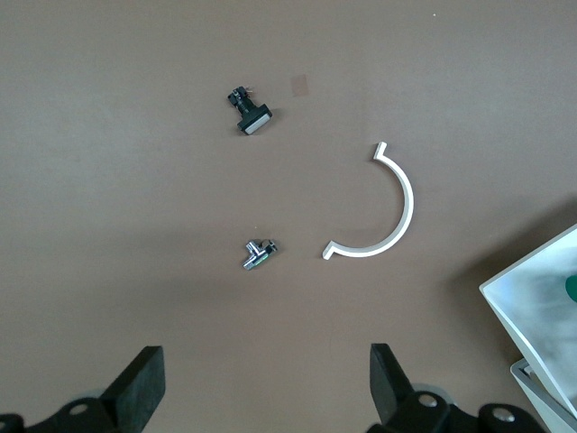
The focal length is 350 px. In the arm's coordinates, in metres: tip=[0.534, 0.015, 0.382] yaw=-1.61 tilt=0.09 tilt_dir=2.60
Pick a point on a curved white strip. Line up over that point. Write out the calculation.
Curved white strip: at (391, 239)
Going straight down, the gripper lands at: (296, 217)
Gap right in the image ≈ 0.147 m
Gap up in the image ≈ -0.033 m
Image right, in the arm's axes = (cos(yaw), sin(yaw)) = (cos(-1.61), sin(-1.61)) = (-0.039, -0.999)
Image up, in the arm's axes = (-sin(yaw), cos(yaw)) = (0.999, -0.039)
Move = gap right · image right + gap up · image up = 0.147 · (-0.039, -0.999) + (-0.033) · (0.999, -0.039) = (-0.039, -0.146) m
New position = tip + move = (0.534, 0.015) + (-0.039, -0.146) = (0.495, -0.131) m
Distance to move = √((-0.039)² + (-0.146)²) = 0.151 m
Lined up already (within 0.02 m)? 0.151 ≥ 0.02, so no
